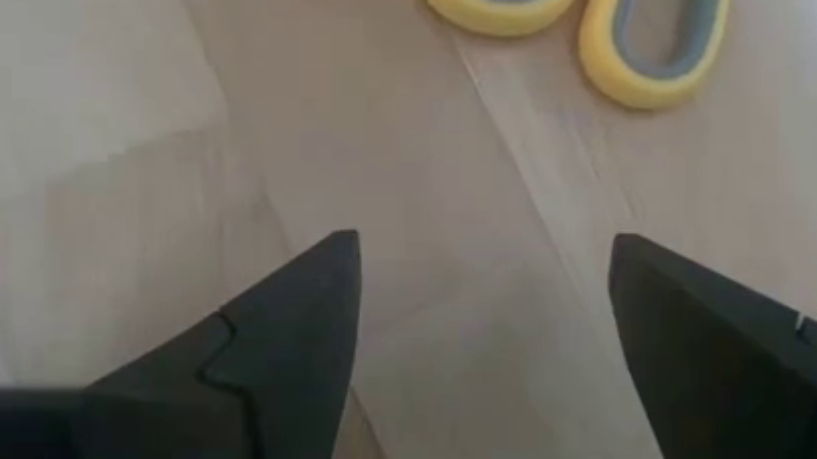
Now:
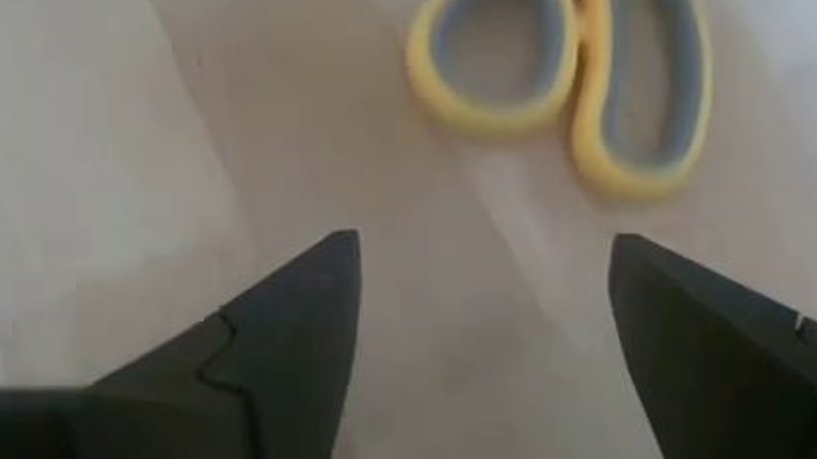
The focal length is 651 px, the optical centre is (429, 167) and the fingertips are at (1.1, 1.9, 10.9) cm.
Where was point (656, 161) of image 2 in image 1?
[668, 66]
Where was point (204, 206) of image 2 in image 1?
[189, 98]
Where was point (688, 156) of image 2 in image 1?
[701, 63]
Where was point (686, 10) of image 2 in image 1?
out of view
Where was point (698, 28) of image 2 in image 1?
out of view
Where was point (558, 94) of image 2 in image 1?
out of view
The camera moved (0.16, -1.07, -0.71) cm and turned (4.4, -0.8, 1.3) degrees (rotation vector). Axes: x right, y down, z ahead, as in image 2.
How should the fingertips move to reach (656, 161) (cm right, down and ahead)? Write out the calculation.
In image 1: (668, 66)
Lens distortion: small
Without the rotation = (668, 66) rotated by (-4.4, 0.8, -1.3) degrees = (674, 111)
Shift in y = 111 - 161 = -50 px
Pixels from centre = 111 - 167 = -56 px
Depth = (focal length × move down - pixels from centre × move ahead) / shift = (651 × (-1.07) - (-56) × (-0.71)) / (-50) = (-696.57 - 39.76) / (-50) = -736.33 / (-50) = 14.7 cm
Right of the camera = (x - centre x) × depth / focal length = (656 - 429) × 14.7 / 651 = 5.1 cm
Down from the camera = (y - centre y) × depth / focal length = (161 - 167) × 14.7 / 651 = -0.1 cm
Offset = (right, down, depth) - fingertips = (5.1, -0.1, 14.7) - (1.1, 1.9, 10.9) = (4.0, -2.0, 3.8) cm
Between the fingers? no
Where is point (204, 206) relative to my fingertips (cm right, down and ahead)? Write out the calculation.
In image 1: (189, 98)
Lens distortion: small
Without the rotation = (189, 98) rotated by (-4.4, 0.8, -1.3) degrees = (199, 154)
Shift in y = 154 - 206 = -52 px
Pixels from centre = 154 - 167 = -13 px
Depth = (focal length × move down - pixels from centre × move ahead) / shift = (651 × (-1.07) - (-13) × (-0.71)) / (-52) = (-696.57 - 9.23) / (-52) = -705.8 / (-52) = 13.6 cm
Right of the camera = (x - centre x) × depth / focal length = (204 - 429) × 13.6 / 651 = -4.7 cm
Down from the camera = (y - centre y) × depth / focal length = (206 - 167) × 13.6 / 651 = 0.8 cm
Offset = (right, down, depth) - fingertips = (-4.7, 0.8, 13.6) - (1.1, 1.9, 10.9) = (-5.8, -1.1, 2.7) cm
Between the fingers? no
